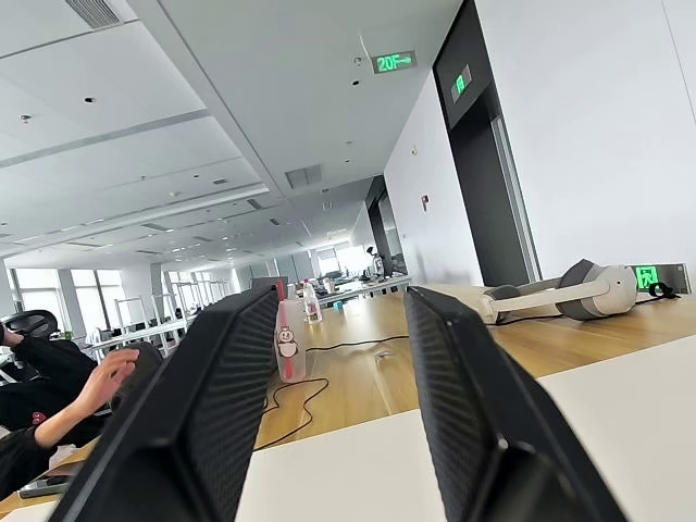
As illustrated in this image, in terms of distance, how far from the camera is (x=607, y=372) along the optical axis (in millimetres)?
430

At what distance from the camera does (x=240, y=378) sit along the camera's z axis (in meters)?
0.071

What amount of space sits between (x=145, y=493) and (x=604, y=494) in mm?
65

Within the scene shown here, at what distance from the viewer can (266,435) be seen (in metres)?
0.489

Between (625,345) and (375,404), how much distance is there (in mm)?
393

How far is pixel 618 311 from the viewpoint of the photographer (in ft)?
2.076

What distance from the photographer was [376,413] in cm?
47.2

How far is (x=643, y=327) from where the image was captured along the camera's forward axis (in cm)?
55.4

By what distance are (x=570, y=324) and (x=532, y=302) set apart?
0.079m

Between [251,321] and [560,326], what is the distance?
2.434 ft

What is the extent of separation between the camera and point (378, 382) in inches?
23.66

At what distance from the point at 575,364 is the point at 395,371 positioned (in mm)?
292

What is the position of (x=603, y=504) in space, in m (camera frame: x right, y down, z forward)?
(0.033, 0.030, 0.043)

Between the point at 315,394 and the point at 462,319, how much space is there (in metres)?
0.588

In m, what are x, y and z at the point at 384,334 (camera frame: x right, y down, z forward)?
(0.099, 0.164, 0.951)

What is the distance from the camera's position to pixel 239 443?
0.070m

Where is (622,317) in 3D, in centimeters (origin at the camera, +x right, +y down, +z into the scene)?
(52.7, 7.6, 63.7)

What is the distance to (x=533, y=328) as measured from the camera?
697 mm
